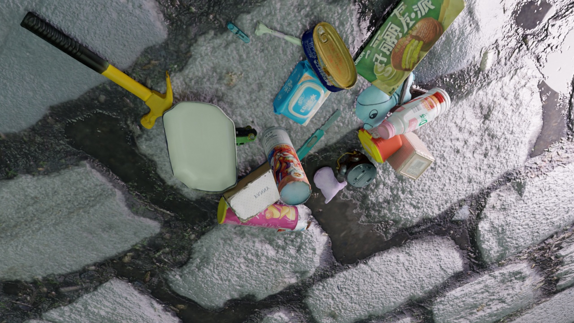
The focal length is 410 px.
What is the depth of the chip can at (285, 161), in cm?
93.2
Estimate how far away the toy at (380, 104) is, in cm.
98.9
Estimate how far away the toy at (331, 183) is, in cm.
111.8
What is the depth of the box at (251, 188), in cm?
102.3
